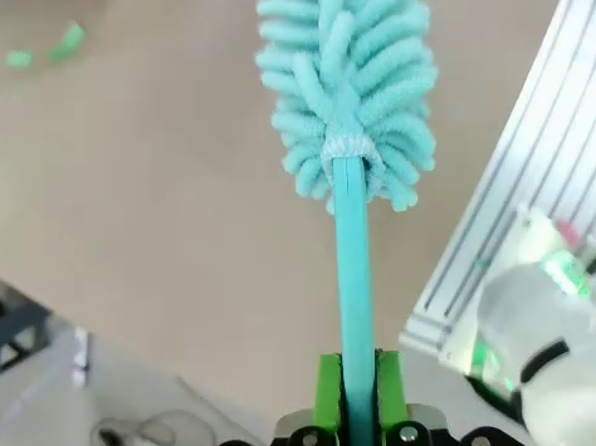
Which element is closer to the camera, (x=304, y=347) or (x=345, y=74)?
(x=345, y=74)

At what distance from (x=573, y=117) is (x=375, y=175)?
0.462 meters

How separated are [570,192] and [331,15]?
19.11 inches

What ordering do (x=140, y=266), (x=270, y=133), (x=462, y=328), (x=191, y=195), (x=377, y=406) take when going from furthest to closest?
(x=462, y=328)
(x=140, y=266)
(x=191, y=195)
(x=270, y=133)
(x=377, y=406)

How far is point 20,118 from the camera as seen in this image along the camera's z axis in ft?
1.505

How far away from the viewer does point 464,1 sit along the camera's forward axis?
343 millimetres

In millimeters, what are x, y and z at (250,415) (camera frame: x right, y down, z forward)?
(-188, 727, 1628)

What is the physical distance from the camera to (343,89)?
13.6 centimetres

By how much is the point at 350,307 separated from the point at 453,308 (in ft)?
1.583

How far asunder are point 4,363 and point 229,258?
1669mm

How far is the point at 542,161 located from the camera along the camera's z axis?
1.622ft

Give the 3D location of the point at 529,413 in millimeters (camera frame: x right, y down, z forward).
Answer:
(207, 171, 349)

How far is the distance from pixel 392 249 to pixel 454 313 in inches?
8.45

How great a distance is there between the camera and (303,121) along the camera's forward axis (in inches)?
5.71

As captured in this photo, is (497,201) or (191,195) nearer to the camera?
(191,195)

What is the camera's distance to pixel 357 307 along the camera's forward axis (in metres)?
0.130

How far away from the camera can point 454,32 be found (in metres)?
0.353

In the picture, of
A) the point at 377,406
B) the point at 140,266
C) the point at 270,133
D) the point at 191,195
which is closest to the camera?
the point at 377,406

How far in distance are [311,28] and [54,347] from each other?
2024 millimetres

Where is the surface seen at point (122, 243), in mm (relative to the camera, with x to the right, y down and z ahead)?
(-191, 20, 472)

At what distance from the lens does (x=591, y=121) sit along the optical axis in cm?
46.7

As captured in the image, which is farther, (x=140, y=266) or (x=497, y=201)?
(x=497, y=201)

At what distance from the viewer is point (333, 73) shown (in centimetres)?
13.5
